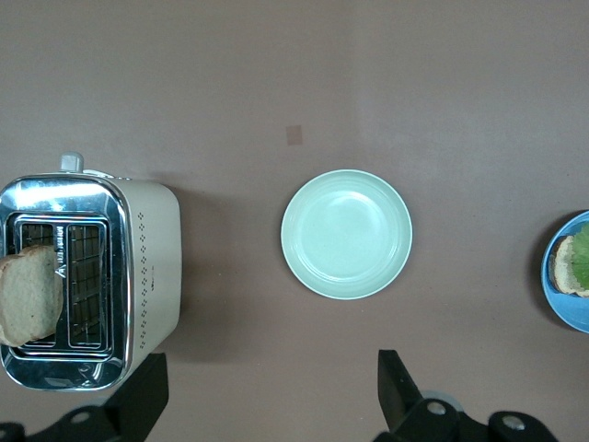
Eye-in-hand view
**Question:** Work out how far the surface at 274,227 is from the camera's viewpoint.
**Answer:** 56.6 centimeters

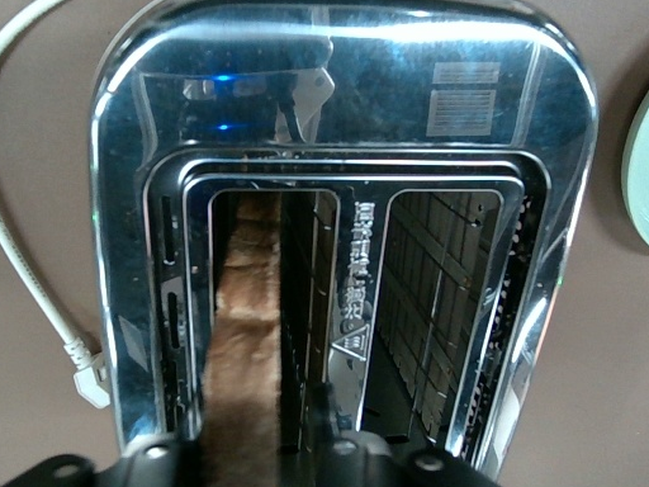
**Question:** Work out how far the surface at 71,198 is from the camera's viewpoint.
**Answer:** 29.9 centimeters

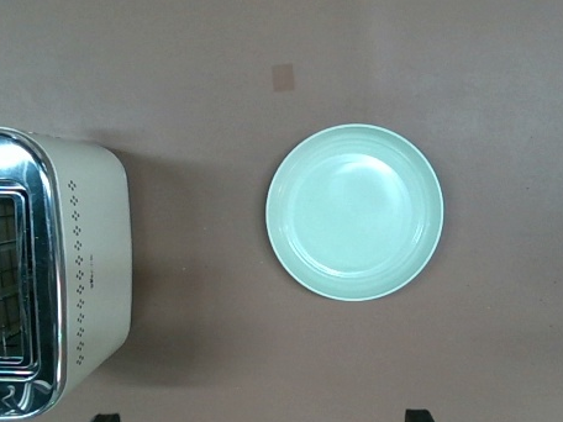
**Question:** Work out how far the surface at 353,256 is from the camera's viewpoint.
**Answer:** 55.1 centimeters

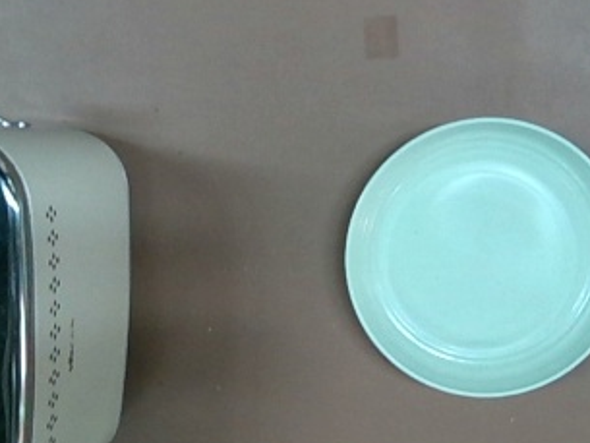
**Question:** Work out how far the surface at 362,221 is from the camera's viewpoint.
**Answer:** 52.8 centimeters

